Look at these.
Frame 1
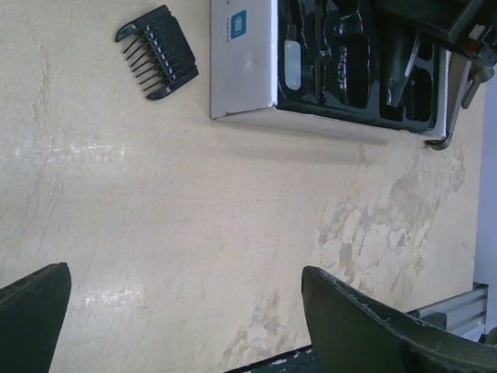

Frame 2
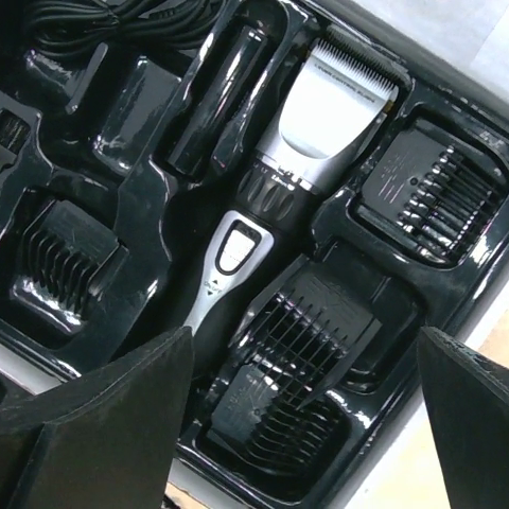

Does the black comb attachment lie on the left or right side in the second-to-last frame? left
